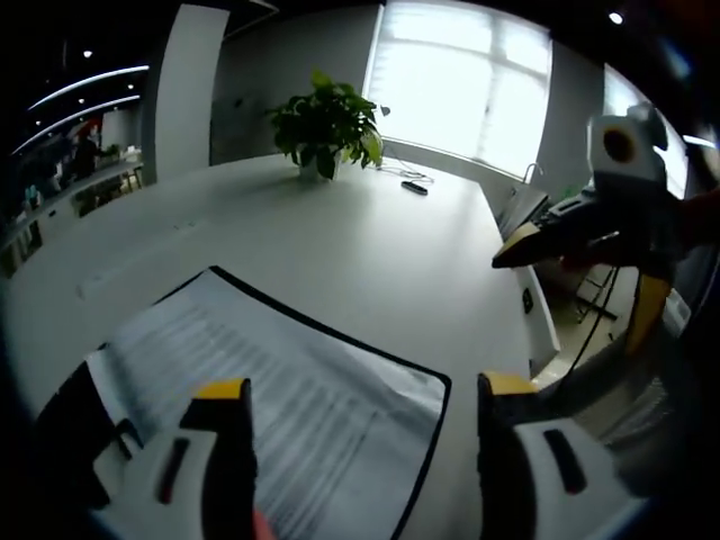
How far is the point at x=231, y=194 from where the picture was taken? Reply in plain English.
In camera coordinates, the point at x=231, y=194 has a depth of 53.4cm.
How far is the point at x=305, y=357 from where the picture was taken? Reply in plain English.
In camera coordinates, the point at x=305, y=357 has a depth of 18.7cm.
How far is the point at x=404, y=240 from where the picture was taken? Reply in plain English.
In camera coordinates, the point at x=404, y=240 has a depth of 42.8cm.
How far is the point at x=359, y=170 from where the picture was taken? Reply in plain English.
In camera coordinates, the point at x=359, y=170 has a depth of 97.7cm.
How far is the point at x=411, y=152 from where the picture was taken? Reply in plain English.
In camera coordinates, the point at x=411, y=152 has a depth of 200.3cm.
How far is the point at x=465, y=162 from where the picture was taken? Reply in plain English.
In camera coordinates, the point at x=465, y=162 has a depth of 187.1cm.
